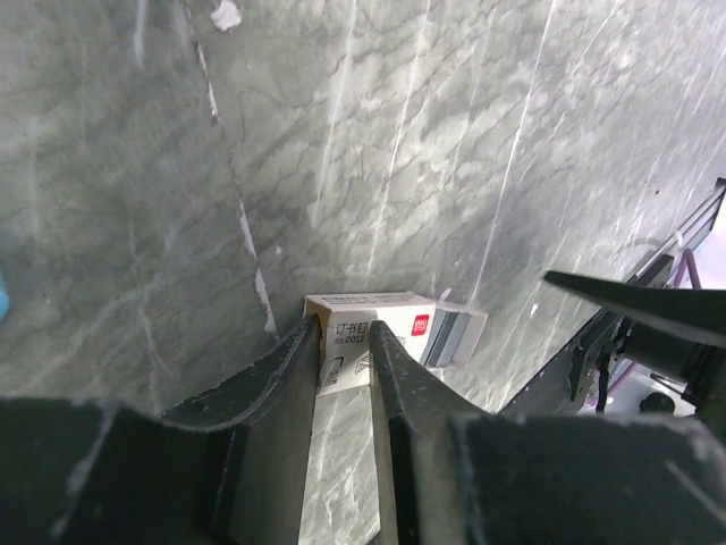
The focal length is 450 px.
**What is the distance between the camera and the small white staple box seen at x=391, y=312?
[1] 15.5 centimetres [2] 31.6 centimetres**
[1]

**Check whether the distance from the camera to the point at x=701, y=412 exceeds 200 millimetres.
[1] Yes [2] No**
[1]

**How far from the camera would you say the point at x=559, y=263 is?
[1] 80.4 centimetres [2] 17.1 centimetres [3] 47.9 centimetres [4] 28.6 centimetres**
[4]

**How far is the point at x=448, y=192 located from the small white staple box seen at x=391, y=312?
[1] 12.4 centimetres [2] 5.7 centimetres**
[2]

